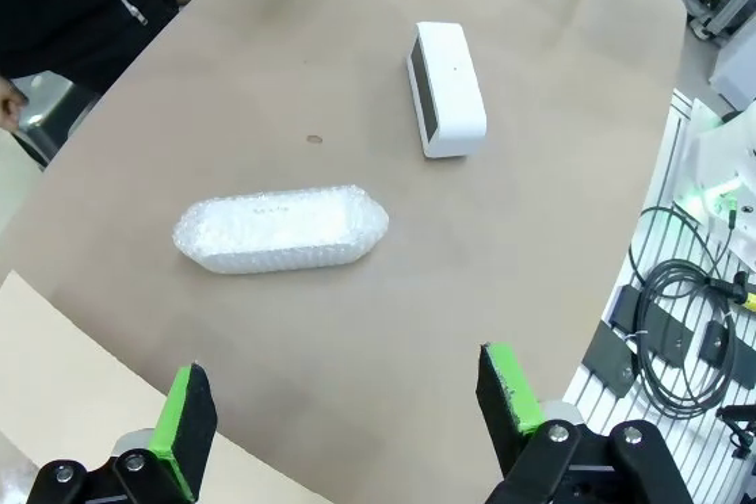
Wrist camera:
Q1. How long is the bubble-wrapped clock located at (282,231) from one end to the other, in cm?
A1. 18.4

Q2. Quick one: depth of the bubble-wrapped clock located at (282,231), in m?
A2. 0.395

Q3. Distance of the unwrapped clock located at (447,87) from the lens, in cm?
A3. 44.2

